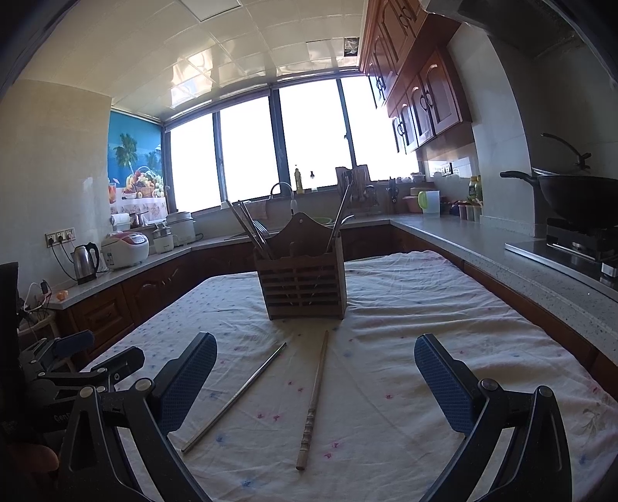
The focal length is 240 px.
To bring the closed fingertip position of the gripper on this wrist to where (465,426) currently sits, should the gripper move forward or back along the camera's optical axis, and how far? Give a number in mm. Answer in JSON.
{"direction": "back", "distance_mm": 76}

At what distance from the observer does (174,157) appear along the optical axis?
217.1cm

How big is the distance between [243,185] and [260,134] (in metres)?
0.56

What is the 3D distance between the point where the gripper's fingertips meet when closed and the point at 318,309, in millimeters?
283

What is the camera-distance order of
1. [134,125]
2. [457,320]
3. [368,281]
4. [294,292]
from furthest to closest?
[134,125] → [368,281] → [294,292] → [457,320]

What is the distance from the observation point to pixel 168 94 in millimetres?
1524

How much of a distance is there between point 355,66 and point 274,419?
2607 millimetres

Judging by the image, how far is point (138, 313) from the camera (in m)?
1.03

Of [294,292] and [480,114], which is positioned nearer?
[294,292]

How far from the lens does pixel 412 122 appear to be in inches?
50.61

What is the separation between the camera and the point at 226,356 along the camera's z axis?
322 mm

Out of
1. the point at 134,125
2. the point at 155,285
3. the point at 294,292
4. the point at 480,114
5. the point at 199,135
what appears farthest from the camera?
the point at 199,135

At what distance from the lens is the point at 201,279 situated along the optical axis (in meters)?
1.67

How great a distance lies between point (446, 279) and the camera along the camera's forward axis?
478 mm

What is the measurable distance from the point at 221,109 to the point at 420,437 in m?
2.78

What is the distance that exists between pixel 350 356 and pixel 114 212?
7.080 feet

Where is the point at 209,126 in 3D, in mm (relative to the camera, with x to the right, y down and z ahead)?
(-1125, -1485, 2062)

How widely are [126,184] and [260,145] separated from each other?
137.1 centimetres

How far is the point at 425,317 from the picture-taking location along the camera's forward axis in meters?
0.35

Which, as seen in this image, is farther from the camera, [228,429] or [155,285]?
[155,285]

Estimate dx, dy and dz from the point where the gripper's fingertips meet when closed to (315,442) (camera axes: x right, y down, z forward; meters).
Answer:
(0.000, 0.121, 0.040)

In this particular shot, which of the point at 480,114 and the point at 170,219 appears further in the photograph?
the point at 170,219

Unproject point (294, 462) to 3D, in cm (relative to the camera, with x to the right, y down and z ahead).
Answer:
(-1.6, 16.5, 14.8)

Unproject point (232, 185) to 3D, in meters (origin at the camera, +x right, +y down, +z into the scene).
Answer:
(-0.825, -0.812, 2.226)

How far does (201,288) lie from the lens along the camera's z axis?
706mm

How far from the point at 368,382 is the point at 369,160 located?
214.9cm

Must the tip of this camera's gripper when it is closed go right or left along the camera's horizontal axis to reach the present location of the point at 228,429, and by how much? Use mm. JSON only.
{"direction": "left", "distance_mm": 87}
